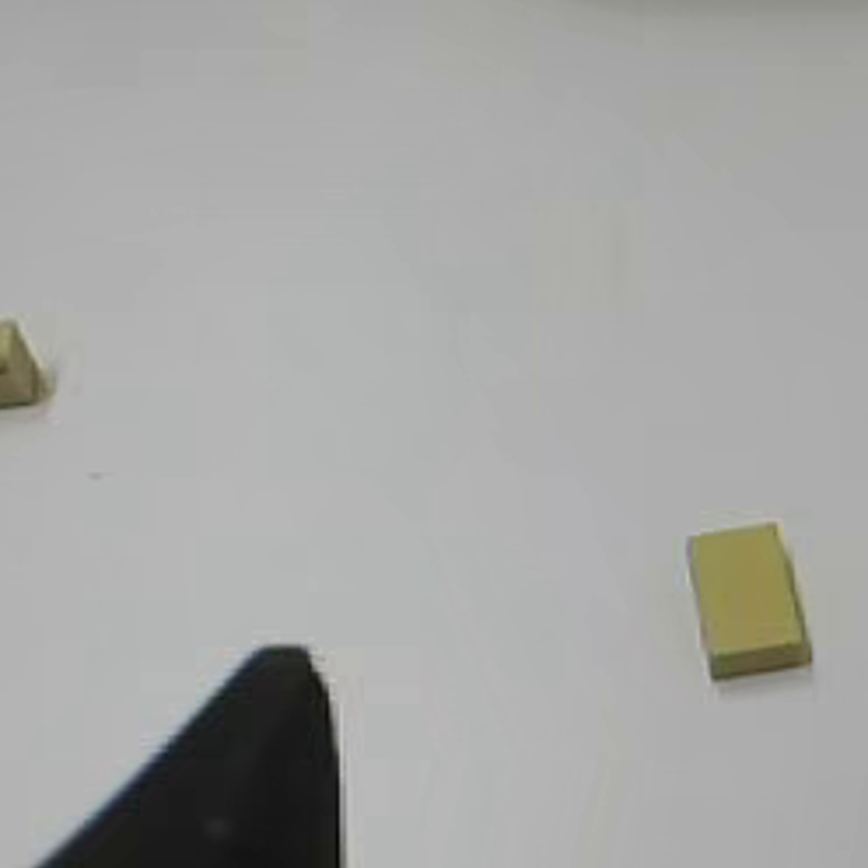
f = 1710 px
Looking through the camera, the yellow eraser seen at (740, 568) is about 38 centimetres away.
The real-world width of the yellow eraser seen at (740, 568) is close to 2 centimetres.
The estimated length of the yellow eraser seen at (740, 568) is 3 centimetres.
